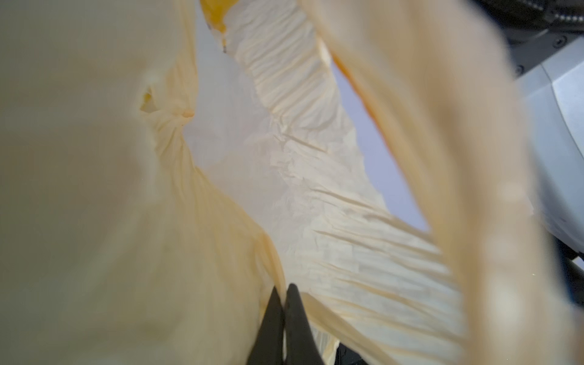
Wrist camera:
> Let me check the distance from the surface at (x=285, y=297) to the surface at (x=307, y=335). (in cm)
2.0
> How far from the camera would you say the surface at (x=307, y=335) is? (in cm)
6.5
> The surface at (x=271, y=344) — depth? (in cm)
6.2
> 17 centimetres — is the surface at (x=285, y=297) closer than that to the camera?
Yes.
